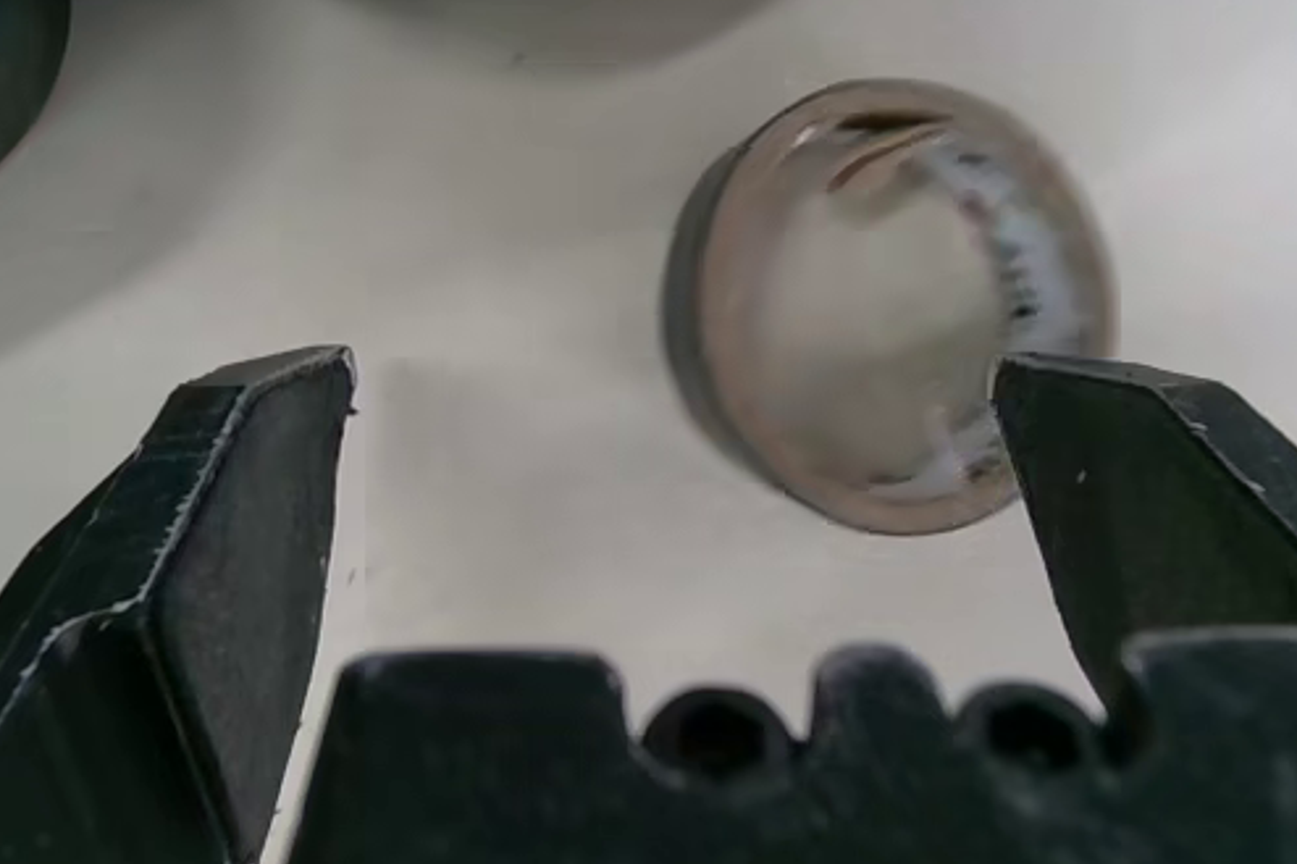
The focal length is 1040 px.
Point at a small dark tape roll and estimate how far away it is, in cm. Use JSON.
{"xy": [893, 305], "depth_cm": 12.6}
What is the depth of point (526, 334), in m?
0.120
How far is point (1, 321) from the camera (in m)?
0.109
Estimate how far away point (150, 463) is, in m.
0.070
